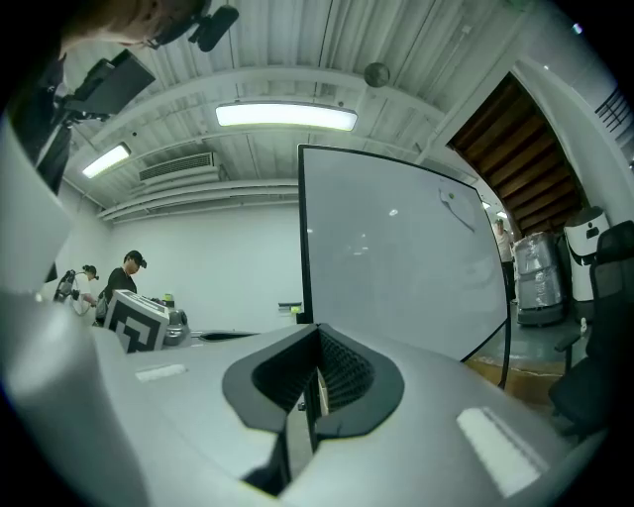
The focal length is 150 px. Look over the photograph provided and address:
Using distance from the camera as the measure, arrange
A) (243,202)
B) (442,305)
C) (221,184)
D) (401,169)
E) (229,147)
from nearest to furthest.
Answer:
(442,305)
(401,169)
(229,147)
(221,184)
(243,202)

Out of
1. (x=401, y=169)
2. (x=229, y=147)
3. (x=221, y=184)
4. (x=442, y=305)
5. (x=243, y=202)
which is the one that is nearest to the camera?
(x=442, y=305)

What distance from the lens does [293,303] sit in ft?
5.877

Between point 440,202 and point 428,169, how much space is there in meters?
0.208

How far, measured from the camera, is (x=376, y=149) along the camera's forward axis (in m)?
1.685

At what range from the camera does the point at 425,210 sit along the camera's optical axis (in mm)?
525

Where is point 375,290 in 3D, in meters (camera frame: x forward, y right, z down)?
(0.395, 0.160, 0.108)

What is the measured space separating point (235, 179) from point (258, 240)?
1.022 meters

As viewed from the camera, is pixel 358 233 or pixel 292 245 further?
pixel 292 245

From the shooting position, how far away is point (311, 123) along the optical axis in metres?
1.063

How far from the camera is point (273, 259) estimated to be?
1.964m

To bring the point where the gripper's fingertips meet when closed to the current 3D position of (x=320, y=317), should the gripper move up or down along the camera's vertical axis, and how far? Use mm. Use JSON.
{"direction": "down", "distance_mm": 111}

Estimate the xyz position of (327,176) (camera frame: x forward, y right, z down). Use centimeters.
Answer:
(47.7, 3.0, -25.7)

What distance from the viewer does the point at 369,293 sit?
39.0cm

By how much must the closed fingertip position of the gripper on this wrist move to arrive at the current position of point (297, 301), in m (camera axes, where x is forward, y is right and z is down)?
(1.754, -0.262, 0.585)

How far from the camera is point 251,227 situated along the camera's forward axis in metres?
2.034

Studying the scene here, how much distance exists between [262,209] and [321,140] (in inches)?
49.97

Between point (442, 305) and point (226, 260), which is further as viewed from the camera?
point (226, 260)

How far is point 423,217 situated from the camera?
1.679 feet

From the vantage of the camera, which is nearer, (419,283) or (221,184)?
(419,283)

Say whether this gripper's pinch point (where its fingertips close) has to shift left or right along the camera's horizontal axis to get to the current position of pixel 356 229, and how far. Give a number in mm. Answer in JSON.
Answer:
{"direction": "right", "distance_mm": 119}

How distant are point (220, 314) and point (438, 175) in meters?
2.525

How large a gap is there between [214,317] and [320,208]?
2.092m

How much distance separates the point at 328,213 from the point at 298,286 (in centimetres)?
160.8

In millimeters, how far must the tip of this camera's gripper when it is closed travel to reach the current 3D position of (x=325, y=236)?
329

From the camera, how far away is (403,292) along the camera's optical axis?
1.345 ft

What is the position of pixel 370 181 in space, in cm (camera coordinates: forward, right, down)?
(50.4, 19.3, -25.9)
